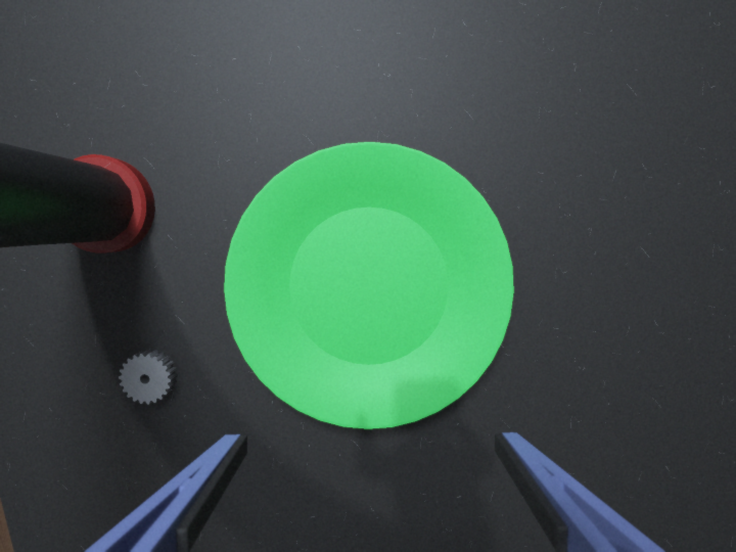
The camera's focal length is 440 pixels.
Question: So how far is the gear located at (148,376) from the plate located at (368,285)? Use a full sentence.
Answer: The Euclidean distance from the gear located at (148,376) to the plate located at (368,285) measures 23.9 cm.

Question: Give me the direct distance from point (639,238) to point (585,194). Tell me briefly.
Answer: The distance separating point (639,238) and point (585,194) is roughly 6.9 cm.

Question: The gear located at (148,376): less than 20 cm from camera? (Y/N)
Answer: N

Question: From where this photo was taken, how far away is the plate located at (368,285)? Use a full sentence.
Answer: Along the camera's viewing axis, the plate located at (368,285) is 42.6 cm out.

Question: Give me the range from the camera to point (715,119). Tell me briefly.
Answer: The range from the camera to point (715,119) is 41.2 cm.

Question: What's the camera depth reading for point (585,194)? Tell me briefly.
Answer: The scene depth at point (585,194) is 42.0 cm.

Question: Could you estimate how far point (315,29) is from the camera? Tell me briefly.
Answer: The z-distance from the camera to point (315,29) is 40.5 cm.

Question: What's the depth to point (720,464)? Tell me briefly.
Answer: The image puts point (720,464) at a depth of 44.9 cm.

